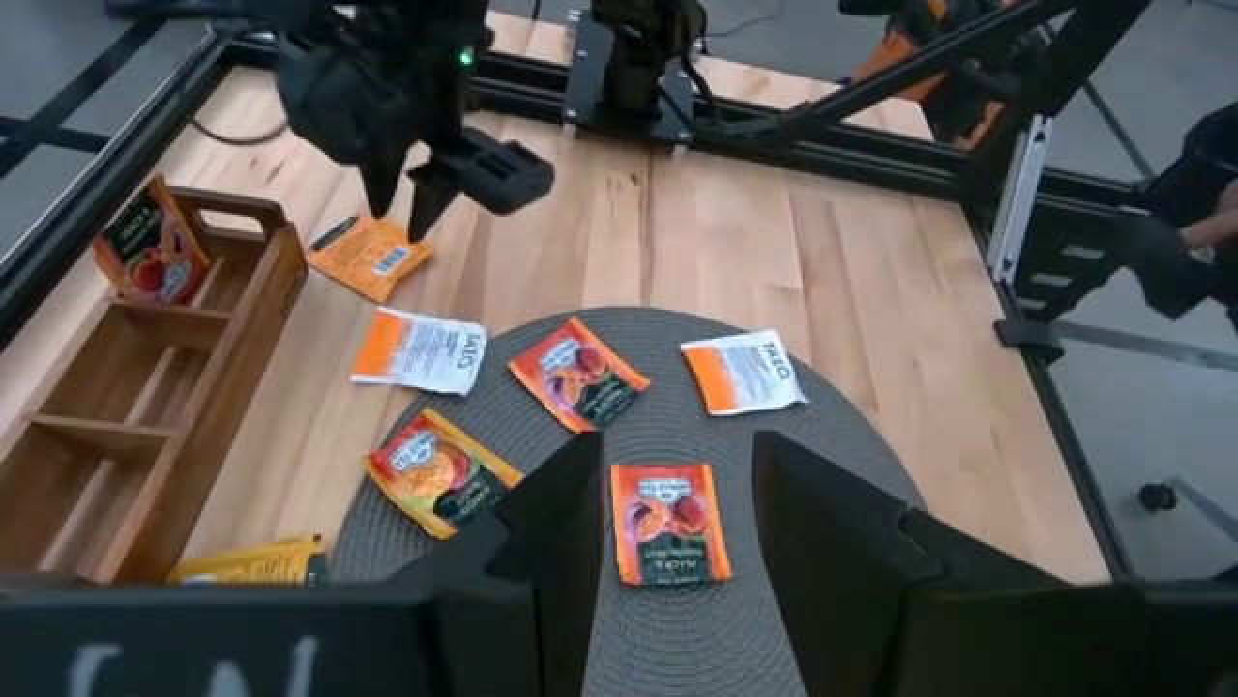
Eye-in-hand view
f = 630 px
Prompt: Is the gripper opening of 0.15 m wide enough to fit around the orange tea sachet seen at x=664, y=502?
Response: yes

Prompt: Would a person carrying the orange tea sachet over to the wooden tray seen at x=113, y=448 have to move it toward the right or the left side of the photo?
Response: left

